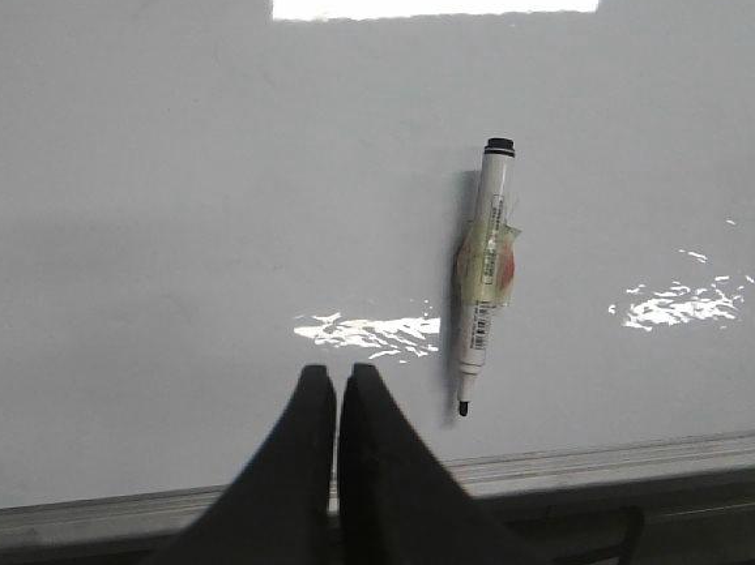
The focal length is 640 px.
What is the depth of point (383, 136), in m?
0.34
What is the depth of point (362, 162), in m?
0.34
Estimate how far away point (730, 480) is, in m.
0.35
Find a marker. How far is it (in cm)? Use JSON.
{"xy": [486, 261], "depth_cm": 31.3}
